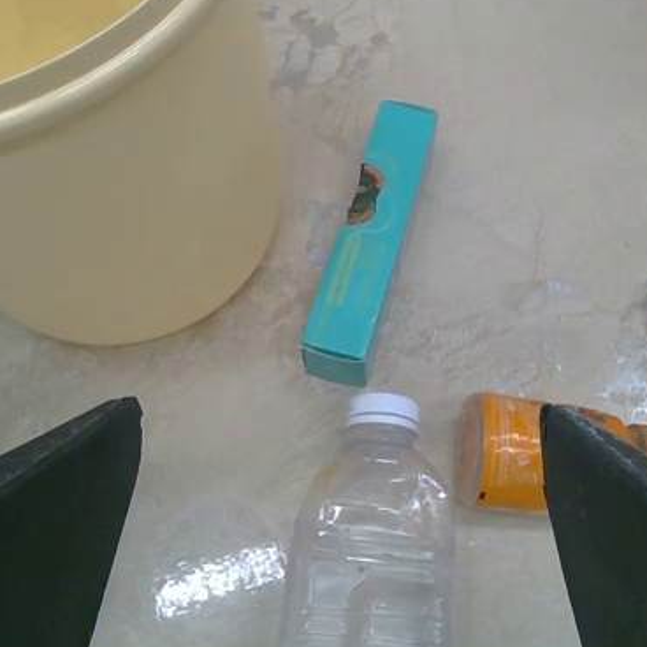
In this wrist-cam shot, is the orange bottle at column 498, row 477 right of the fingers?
yes
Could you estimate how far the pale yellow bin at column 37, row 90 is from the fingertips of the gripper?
The fingertips are 0.160m from the pale yellow bin.
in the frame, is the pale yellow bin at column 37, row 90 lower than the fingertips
No.
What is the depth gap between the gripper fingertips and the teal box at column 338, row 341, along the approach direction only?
Roughly 0.165m.
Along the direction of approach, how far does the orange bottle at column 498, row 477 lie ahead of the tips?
0.086m more.
